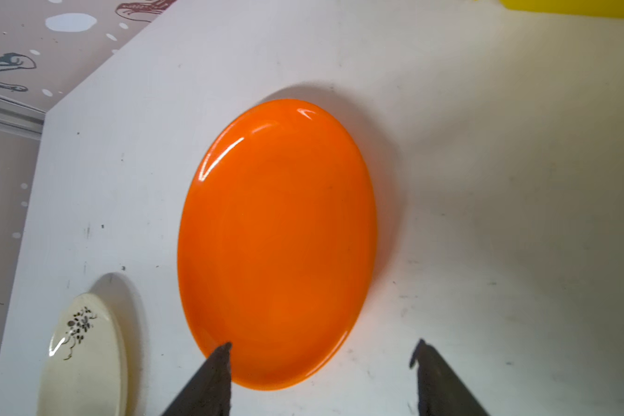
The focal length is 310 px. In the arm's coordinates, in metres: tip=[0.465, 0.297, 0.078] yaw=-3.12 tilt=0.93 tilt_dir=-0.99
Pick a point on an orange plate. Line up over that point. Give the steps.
Orange plate: at (277, 226)
Going straight down, the gripper lands at: (403, 335)
Offset right in the picture ≈ -0.074 m
Offset up in the picture ≈ 0.052 m
Picture right, in the arm's axes = (cos(yaw), sin(yaw)) = (cos(-3.12), sin(-3.12)) = (-1.000, -0.022)
Picture up, in the arm's axes = (-sin(yaw), cos(yaw)) = (0.022, -1.000)
Move = offset right · picture right + offset up · picture up = -0.074 · (-1.000, -0.022) + 0.052 · (0.022, -1.000) = (0.075, -0.050) m
Target = tip + move = (0.465, 0.297) + (0.075, -0.050) = (0.540, 0.247) m
Length of the move = √(0.075² + (-0.050)²) = 0.090 m
Lined up before moving (within 0.02 m)? 0.090 ≥ 0.02, so no
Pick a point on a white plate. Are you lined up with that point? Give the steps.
White plate: at (82, 400)
Going straight down, the gripper lands at: (403, 335)
Offset right in the picture ≈ -0.309 m
Offset up in the picture ≈ -0.078 m
Picture right, in the arm's axes = (cos(yaw), sin(yaw)) = (cos(-3.12), sin(-3.12)) = (-1.000, -0.022)
Picture up, in the arm's axes = (-sin(yaw), cos(yaw)) = (0.022, -1.000)
Move = offset right · picture right + offset up · picture up = -0.309 · (-1.000, -0.022) + (-0.078) · (0.022, -1.000) = (0.307, 0.085) m
Target = tip + move = (0.465, 0.297) + (0.307, 0.085) = (0.772, 0.382) m
Length of the move = √(0.307² + 0.085²) = 0.319 m
Lined up (within 0.02 m)? 0.319 ≥ 0.02, so no
